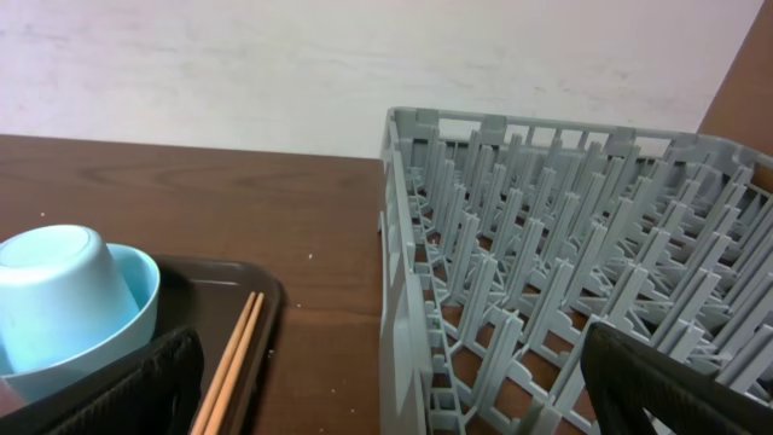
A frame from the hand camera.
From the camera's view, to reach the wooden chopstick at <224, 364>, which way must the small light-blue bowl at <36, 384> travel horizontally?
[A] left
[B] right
B
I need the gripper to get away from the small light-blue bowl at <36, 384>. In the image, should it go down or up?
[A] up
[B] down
A
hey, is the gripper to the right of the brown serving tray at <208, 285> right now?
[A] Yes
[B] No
A
